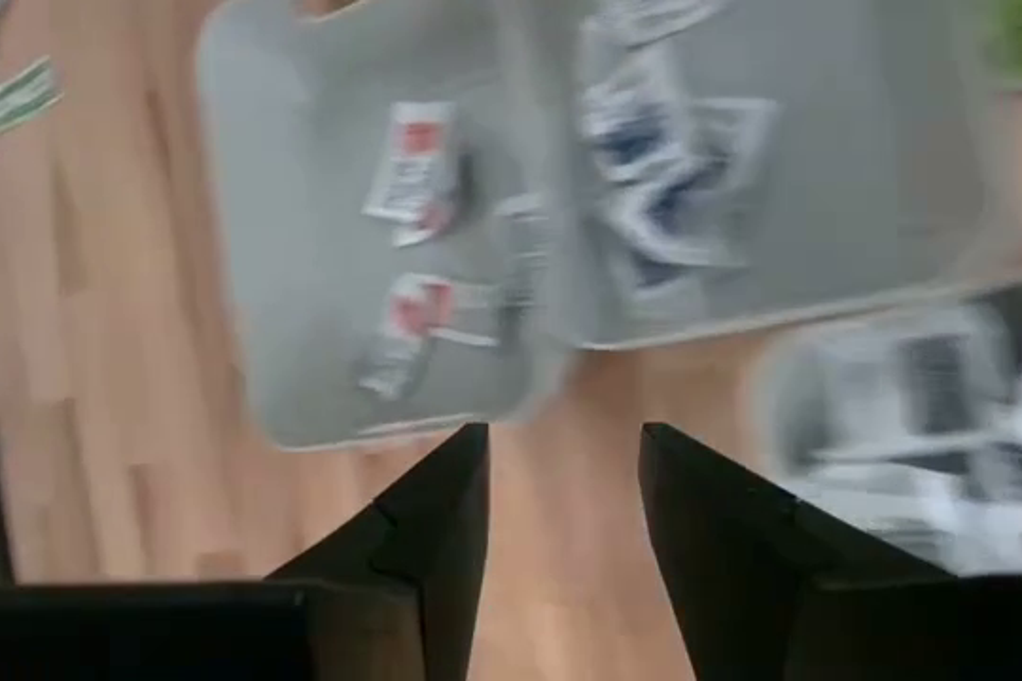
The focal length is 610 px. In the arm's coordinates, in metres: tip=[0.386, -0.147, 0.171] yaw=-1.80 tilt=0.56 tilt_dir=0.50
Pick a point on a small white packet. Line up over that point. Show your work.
Small white packet: pixel (413, 192)
Where the gripper would land: (693, 399)
Gap right in the picture ≈ -0.134 m
Gap up in the picture ≈ 0.102 m
Picture right, in the arm's axes = (cos(yaw), sin(yaw)) = (cos(-1.80), sin(-1.80)) = (-0.227, -0.974)
Picture up, in the arm's axes = (-sin(yaw), cos(yaw)) = (0.974, -0.227)
Move = gap right × picture right + gap up × picture up = -0.134 × (-0.227, -0.974) + 0.102 × (0.974, -0.227) = (0.130, 0.107) m
Target = tip + move = (0.386, -0.147) + (0.130, 0.107) = (0.516, -0.040) m
Distance to move = √(0.130² + 0.107²) = 0.168 m
Lined up before the move (within 0.02 m)? 0.168 ≥ 0.02, so no
